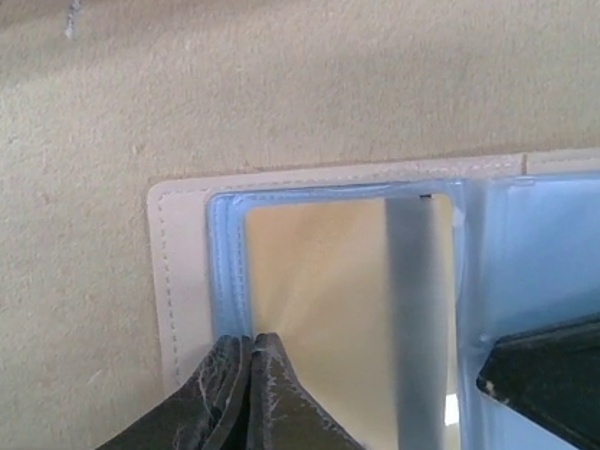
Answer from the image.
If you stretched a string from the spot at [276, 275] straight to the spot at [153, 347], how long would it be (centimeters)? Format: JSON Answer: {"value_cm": 3.6}
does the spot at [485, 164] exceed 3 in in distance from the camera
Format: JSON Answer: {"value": true}
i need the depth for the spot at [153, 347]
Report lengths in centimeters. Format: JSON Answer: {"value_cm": 15.2}
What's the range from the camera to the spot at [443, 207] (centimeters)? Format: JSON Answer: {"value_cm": 16.7}
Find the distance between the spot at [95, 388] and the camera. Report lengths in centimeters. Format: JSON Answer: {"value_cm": 14.9}
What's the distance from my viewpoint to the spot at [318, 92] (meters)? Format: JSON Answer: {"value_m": 0.157}
